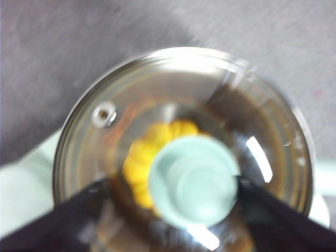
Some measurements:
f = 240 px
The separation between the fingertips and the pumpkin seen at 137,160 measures 2.2 inches.
